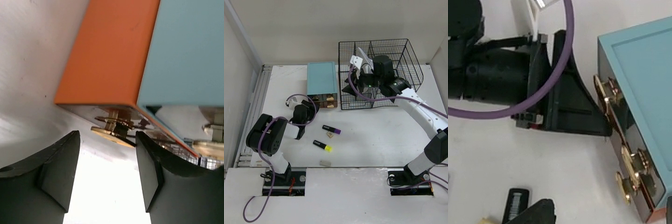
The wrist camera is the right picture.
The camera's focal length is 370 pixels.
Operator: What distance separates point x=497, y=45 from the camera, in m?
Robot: It's about 0.374 m away.
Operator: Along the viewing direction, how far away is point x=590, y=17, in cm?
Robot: Around 55.8 cm.
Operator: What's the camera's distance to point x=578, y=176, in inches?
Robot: Maybe 17.5 in.
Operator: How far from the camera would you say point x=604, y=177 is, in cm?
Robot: 44.1 cm from the camera.
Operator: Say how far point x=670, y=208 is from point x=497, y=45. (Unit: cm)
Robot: Around 28.5 cm.
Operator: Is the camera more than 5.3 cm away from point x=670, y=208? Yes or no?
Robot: yes
